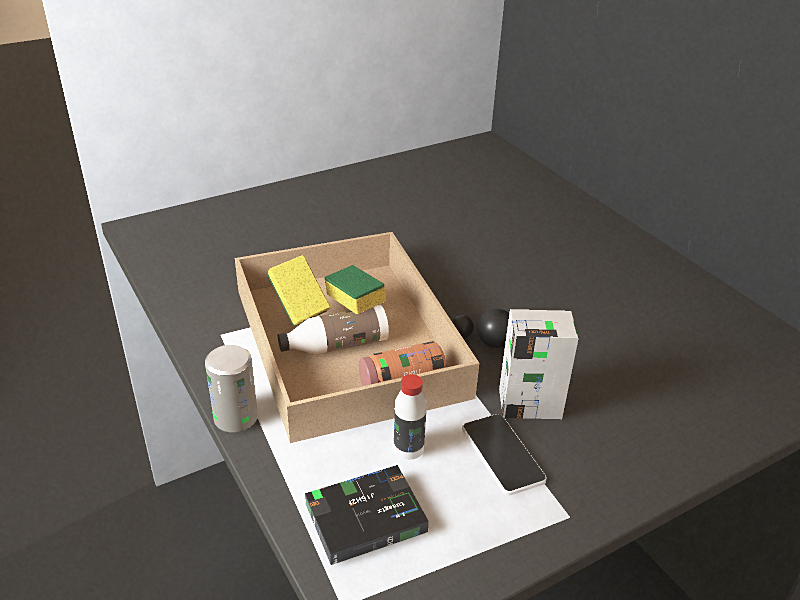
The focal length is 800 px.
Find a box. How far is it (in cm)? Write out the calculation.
Location: (365, 514)
Edges: (316, 529), (414, 496)
Span in pixels = √((414 − 316)² + (529 − 496)²) = 103 px
True span ≈ 13.9 cm
Distance from the camera = focal length × true span ÷ span in pixels = 800 × 13.9 ÷ 103 = 108.0 cm
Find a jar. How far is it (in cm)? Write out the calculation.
Location: (401, 363)
Edges: (359, 372), (443, 353)
Span in pixels = √((443 − 359)² + (372 − 353)²) = 86 px
True span ≈ 13.6 cm
Distance from the camera = focal length × true span ÷ span in pixels = 800 × 13.6 ÷ 86 = 126.5 cm
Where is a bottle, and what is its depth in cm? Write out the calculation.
Location: (337, 331)
Edges: (279, 342), (387, 321)
Span in pixels = √((387 − 279)² + (342 − 321)²) = 110 px
True span ≈ 18.1 cm
Distance from the camera = focal length × true span ÷ span in pixels = 800 × 18.1 ÷ 110 = 131.6 cm
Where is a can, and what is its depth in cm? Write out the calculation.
Location: (232, 388)
Edges: (226, 345), (236, 431)
Span in pixels = √((236 − 226)² + (431 − 345)²) = 87 px
True span ≈ 13.2 cm
Distance from the camera = focal length × true span ÷ span in pixels = 800 × 13.2 ÷ 87 = 121.4 cm
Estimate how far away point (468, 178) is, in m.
1.866
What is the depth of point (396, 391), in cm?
119.7
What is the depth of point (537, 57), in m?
1.841
